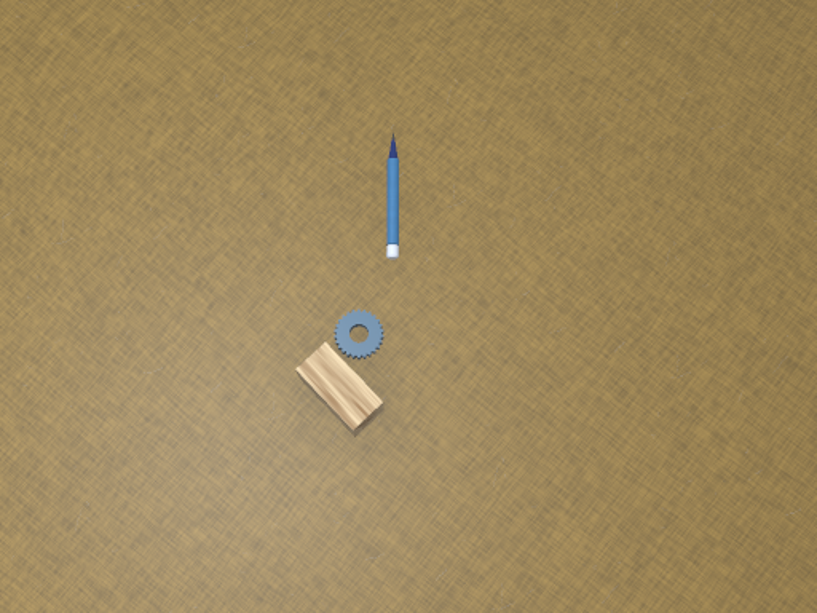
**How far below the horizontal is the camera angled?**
about 76 degrees

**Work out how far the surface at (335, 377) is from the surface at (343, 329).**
about 5 centimeters

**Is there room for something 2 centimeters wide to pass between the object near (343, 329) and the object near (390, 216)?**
yep

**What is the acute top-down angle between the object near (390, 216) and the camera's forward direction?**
about 1 degree

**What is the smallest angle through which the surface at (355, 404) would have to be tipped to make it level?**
about 0 degrees

